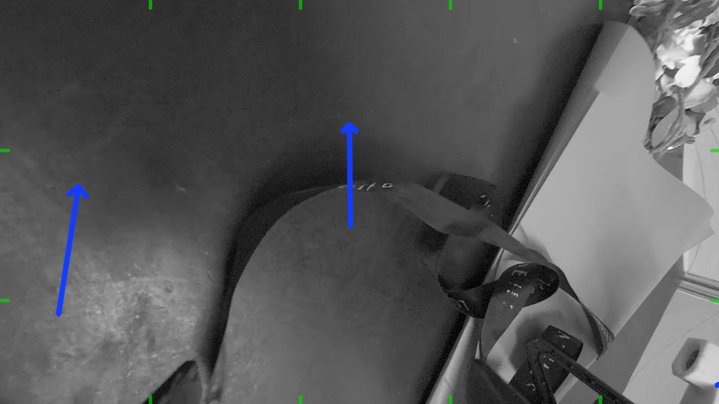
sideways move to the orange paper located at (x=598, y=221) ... Right 9.7 inches.
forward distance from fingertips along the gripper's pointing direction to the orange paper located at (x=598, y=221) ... 7.5 inches.
